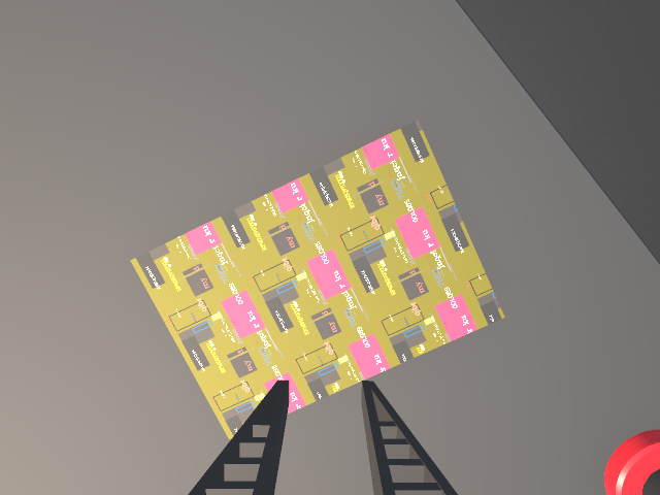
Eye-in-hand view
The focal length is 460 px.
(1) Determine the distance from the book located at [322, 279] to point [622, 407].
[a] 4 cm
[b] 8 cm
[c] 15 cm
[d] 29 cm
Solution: d
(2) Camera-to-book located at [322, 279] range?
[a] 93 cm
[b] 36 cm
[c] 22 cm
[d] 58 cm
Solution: b
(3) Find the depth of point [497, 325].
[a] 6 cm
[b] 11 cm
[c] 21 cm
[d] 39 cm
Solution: d
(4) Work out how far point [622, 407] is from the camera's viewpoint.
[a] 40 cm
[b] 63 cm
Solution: a
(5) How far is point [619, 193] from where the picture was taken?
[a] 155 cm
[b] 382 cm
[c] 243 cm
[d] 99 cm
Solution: d
